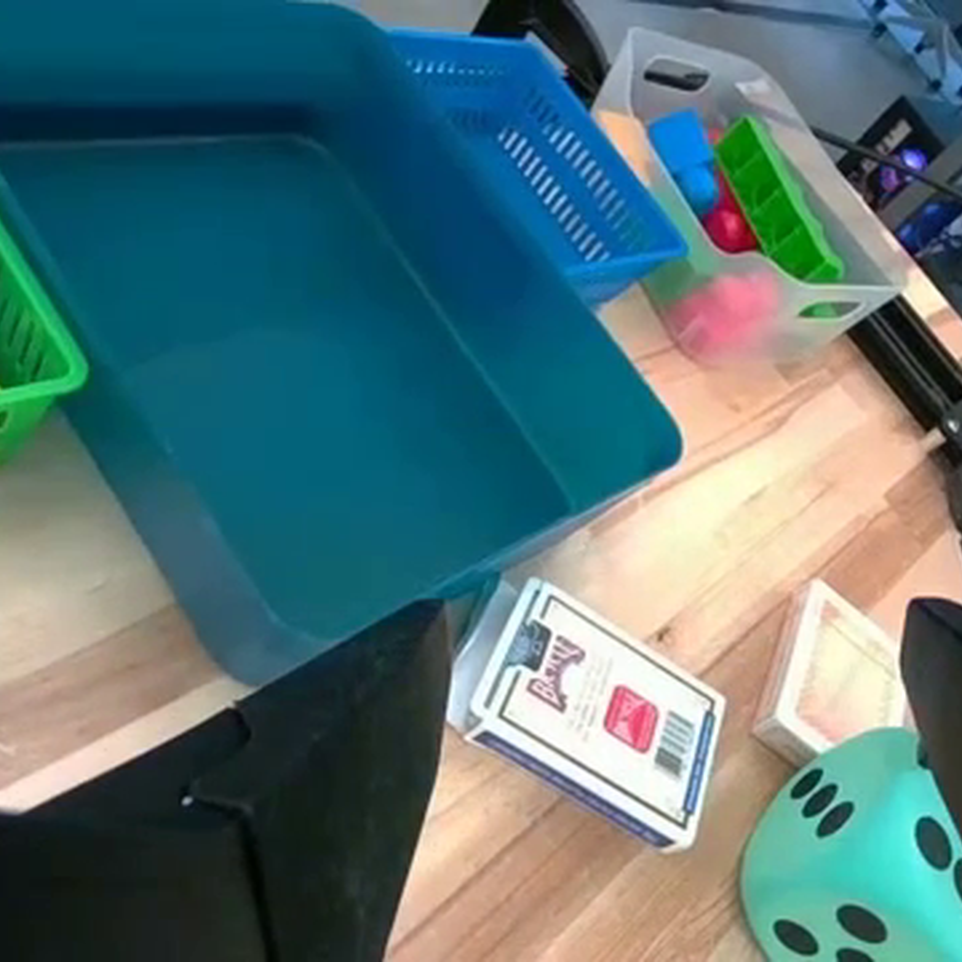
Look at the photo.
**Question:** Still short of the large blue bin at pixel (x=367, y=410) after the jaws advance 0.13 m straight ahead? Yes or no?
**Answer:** yes

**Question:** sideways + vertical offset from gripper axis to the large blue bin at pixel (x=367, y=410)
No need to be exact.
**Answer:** left 11 cm / down 4 cm

